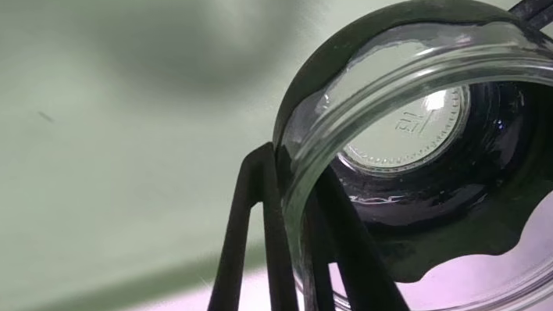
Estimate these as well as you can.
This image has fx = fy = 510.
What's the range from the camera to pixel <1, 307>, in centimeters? Approximately 19.6 centimeters
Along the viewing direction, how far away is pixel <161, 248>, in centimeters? Approximately 21.4 centimeters
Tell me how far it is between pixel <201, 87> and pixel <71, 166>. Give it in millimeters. Approximately 57 millimeters
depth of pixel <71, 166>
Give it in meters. Approximately 0.182 meters
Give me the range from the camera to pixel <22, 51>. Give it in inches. Approximately 6.2 inches
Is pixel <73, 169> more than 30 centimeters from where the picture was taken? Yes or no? No
